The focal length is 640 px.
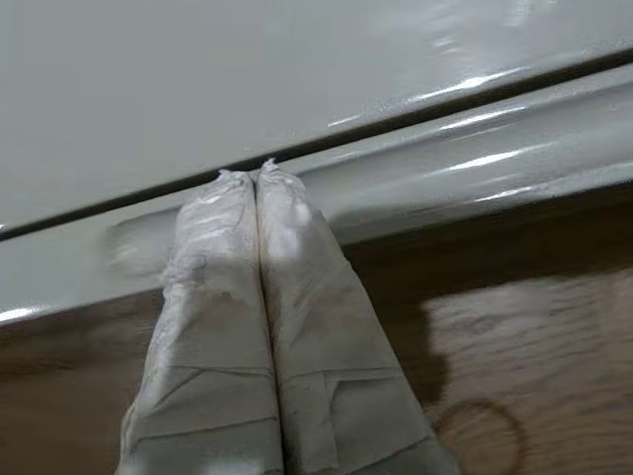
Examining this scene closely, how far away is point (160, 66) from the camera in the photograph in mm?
209

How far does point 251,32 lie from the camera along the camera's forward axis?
0.205 meters

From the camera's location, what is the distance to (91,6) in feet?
0.696

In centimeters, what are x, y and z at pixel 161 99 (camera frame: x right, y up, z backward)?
(-5.2, 4.6, -21.0)

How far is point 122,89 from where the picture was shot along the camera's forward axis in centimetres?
21.2

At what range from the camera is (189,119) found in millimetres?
209

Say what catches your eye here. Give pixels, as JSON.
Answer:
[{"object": "cabinet drawer", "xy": [558, 123]}]

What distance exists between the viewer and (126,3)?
0.691ft

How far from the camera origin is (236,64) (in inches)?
8.09

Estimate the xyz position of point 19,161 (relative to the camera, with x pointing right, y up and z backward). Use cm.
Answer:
(-10.8, 2.8, -21.8)

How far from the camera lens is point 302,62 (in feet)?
0.664
